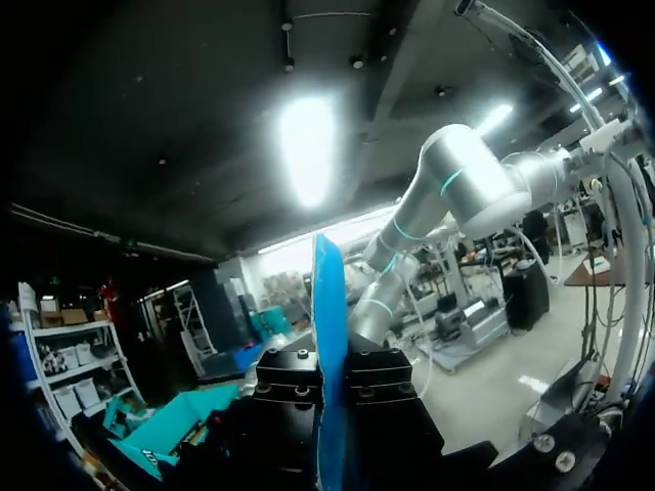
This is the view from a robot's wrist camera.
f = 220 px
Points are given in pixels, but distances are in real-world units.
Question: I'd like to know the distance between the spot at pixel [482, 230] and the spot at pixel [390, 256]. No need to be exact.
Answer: about 0.3 m

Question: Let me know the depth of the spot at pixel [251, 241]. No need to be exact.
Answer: about 5.6 m

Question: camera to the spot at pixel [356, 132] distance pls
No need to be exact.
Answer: about 3.1 m

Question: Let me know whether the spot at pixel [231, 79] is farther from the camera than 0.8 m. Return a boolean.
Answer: true

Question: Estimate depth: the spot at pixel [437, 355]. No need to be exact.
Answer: about 1.6 m

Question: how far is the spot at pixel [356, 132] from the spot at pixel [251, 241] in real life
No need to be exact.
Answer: about 4.0 m

